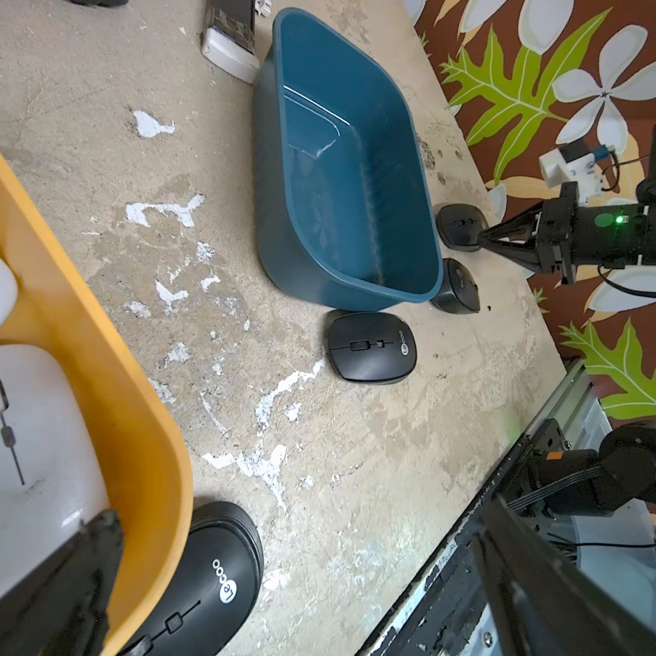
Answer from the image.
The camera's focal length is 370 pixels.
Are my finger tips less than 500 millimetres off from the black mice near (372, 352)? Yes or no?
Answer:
Yes.
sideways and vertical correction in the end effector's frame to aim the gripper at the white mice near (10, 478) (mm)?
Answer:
122 millimetres to the left and 34 millimetres down.
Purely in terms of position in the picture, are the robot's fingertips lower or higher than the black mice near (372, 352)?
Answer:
Lower.
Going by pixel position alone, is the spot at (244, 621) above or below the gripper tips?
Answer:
Below.
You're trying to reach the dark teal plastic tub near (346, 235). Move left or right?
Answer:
Right.
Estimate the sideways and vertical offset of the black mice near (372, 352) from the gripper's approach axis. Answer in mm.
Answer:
53 millimetres to the right and 72 millimetres down.
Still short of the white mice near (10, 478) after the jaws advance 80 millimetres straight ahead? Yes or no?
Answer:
No.
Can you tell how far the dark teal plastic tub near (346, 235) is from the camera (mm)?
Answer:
Approx. 368 millimetres.
